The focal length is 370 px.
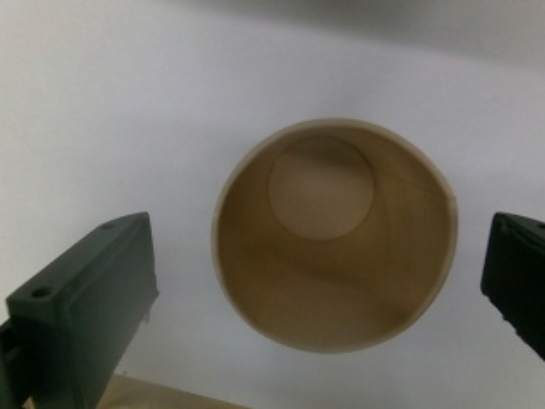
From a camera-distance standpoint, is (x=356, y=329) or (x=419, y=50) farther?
(x=419, y=50)

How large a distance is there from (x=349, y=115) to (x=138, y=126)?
103 mm

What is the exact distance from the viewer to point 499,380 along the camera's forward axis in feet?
0.670

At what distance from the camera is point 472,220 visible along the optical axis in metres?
0.182

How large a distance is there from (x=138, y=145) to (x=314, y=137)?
0.287 ft

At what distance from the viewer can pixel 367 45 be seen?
0.166 meters

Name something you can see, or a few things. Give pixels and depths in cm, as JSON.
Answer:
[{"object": "tan paper cup", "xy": [334, 236], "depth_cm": 18.9}]

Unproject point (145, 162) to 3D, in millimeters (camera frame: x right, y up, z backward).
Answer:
(-64, 21, -189)

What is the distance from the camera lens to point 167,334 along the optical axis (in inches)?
8.48

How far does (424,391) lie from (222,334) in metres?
0.122

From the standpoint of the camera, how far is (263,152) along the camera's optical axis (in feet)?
0.369

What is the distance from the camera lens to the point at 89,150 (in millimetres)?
190

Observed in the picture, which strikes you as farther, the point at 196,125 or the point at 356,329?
the point at 196,125

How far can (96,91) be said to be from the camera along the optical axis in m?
0.182

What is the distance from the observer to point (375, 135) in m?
0.105

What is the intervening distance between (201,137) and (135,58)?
0.047m

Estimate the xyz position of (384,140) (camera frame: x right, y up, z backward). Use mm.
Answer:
(32, 18, -106)

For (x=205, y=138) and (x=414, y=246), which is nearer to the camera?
(x=414, y=246)
